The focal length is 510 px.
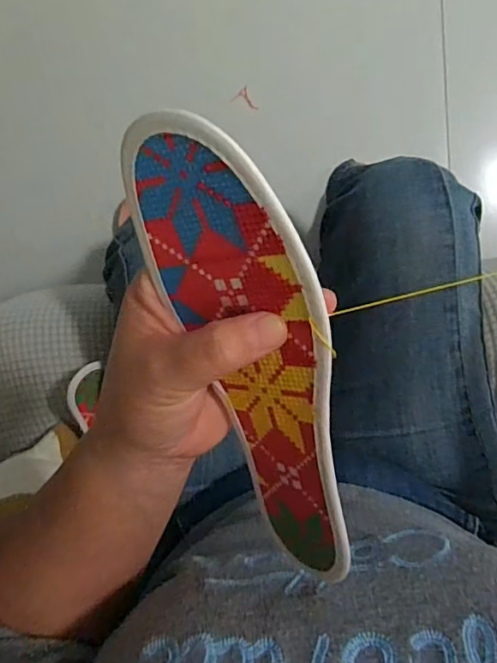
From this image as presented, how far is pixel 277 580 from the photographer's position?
0.264 meters

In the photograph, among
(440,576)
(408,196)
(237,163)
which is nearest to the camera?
(237,163)

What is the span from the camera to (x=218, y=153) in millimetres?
166

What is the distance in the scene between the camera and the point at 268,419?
22.9 cm

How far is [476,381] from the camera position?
1.467ft

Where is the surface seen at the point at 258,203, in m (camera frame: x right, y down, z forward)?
(0.003, -0.043, 0.171)

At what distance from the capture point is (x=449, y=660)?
21.9 centimetres

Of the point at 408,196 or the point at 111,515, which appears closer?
the point at 111,515

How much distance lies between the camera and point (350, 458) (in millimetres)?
440

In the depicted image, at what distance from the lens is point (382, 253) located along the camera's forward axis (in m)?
0.421

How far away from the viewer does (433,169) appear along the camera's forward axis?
42.1cm

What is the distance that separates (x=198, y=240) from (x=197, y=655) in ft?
0.582

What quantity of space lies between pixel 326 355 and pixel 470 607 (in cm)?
14.5

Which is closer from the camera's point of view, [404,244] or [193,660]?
[193,660]

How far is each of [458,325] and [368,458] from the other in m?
0.136

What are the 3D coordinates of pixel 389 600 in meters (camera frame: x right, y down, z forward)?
(0.067, 0.129, 0.246)

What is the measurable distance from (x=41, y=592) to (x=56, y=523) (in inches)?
1.53

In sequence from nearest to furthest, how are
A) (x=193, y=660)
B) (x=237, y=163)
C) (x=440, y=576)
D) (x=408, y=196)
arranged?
1. (x=237, y=163)
2. (x=193, y=660)
3. (x=440, y=576)
4. (x=408, y=196)

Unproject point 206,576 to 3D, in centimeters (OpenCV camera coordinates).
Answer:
(-2.2, 12.9, 27.0)

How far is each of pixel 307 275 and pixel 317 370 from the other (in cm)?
4.0

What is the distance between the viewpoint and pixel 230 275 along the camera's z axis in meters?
0.196

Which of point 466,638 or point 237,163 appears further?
point 466,638

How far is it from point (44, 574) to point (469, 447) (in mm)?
349
